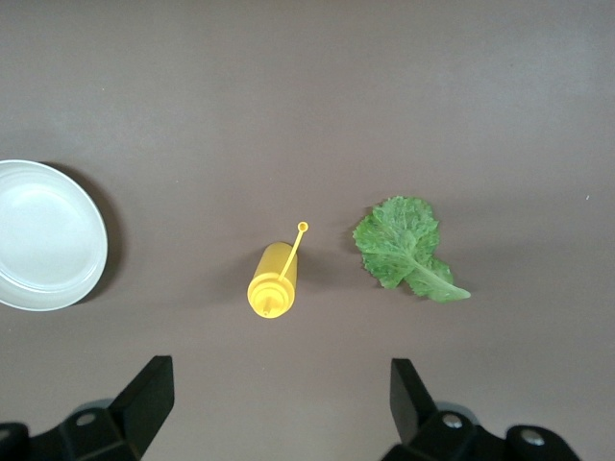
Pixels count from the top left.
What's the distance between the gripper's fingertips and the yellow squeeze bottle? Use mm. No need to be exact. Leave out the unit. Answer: 203
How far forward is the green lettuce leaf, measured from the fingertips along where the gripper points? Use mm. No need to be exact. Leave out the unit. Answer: 327
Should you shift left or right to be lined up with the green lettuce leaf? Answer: right
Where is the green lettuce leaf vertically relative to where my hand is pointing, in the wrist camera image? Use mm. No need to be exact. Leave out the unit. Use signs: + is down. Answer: -15
